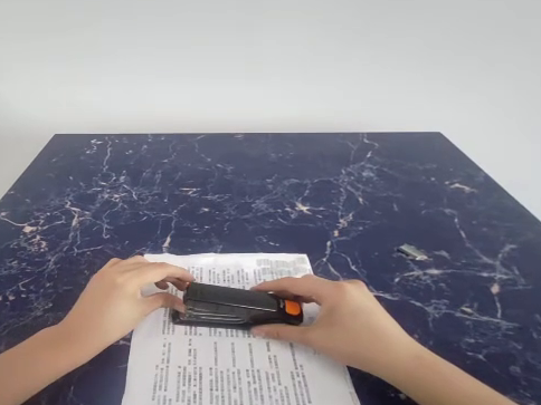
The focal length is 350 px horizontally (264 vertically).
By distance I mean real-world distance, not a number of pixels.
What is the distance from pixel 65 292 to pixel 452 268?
18.68 inches

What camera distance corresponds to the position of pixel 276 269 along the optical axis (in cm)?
44.0

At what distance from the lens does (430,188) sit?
662mm

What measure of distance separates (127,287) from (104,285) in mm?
23

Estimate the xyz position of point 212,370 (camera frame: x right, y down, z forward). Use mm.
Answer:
(-51, 215, 307)

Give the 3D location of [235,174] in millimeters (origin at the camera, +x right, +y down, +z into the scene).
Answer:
(-64, -64, 635)

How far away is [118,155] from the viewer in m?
0.65

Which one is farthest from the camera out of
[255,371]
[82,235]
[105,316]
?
[82,235]

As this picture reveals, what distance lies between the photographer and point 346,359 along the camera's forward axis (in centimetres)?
30.4

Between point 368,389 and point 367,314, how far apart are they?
101 mm

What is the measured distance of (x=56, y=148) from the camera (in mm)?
656

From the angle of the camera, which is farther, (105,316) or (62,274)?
(62,274)

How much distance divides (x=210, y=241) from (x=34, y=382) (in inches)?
11.80

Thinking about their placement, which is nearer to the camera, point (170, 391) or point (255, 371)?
point (170, 391)

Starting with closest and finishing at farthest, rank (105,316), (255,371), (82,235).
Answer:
(105,316) → (255,371) → (82,235)

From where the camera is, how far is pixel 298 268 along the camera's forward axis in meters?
0.45

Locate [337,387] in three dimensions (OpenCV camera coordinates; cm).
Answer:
(6.2, 22.6, 32.1)

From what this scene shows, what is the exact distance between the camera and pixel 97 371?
0.28 metres

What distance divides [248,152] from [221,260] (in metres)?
0.35

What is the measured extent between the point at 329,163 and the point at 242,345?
0.47 m

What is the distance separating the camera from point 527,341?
420 millimetres

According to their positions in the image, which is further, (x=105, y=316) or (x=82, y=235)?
(x=82, y=235)

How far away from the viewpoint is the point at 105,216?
0.48m
